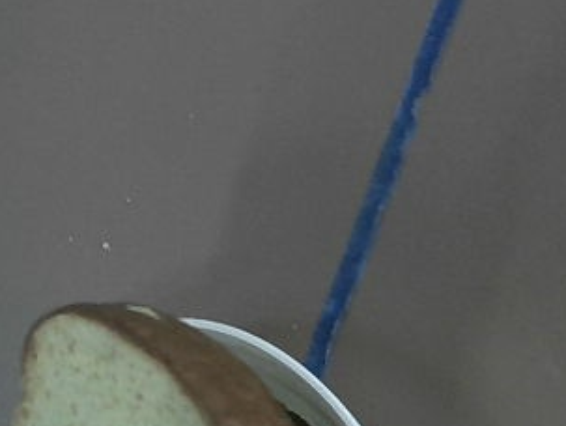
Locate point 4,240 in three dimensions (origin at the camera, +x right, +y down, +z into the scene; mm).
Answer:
(-146, 14, 443)

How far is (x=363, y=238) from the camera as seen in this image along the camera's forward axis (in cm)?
33.0

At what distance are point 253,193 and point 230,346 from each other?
0.068 m

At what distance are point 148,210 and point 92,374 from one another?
0.670 ft

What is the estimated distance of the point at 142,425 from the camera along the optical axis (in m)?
0.179

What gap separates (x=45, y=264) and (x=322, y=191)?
15.9 cm

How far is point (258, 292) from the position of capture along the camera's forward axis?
13.87 inches

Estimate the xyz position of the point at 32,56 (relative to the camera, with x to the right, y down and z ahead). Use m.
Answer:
(-0.134, -0.084, 0.452)

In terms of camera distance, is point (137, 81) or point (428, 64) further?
point (137, 81)

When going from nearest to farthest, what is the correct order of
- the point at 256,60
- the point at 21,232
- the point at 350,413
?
the point at 350,413
the point at 256,60
the point at 21,232

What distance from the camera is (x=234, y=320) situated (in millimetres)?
356

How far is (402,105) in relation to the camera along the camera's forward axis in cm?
33.0

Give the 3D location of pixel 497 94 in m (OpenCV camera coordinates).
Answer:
(0.074, -0.041, 0.311)

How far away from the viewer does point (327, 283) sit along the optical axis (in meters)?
0.336

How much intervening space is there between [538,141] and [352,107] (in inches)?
2.86

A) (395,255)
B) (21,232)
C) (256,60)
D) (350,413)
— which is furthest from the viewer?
(21,232)

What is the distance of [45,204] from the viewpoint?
429 millimetres

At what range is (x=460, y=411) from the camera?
0.991 ft

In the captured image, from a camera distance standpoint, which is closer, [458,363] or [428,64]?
[458,363]

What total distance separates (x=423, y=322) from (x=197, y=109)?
141mm

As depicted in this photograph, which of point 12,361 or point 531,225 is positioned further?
point 12,361

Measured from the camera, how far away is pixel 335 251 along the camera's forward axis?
33.7cm

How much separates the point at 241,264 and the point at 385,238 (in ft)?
0.212
